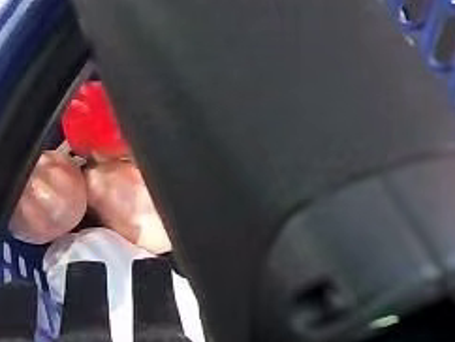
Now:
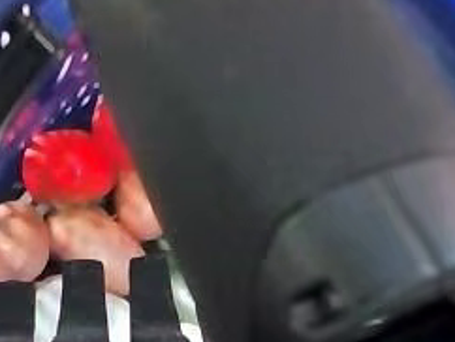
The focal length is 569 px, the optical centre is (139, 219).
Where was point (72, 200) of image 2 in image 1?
[112, 153]
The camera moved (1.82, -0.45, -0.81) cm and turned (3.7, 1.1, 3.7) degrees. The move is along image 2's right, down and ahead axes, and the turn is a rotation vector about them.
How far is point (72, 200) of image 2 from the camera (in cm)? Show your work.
Same point in image 1: (112, 153)
Lens distortion: small
With the camera's turn undone = (112, 153) rotated by (-3.7, -1.1, -3.7) degrees = (98, 192)
Disparity in x = 98 - 72 = 26 px
Pixels from centre = 98 - 139 = -41 px
Depth = (focal length × move right - pixels from centre × move ahead) / disparity = (569 × 1.82 - (-41) × (-0.81)) / 26 = (1035.58 - 33.21) / 26 = 1002.37 / 26 = 38.6 cm
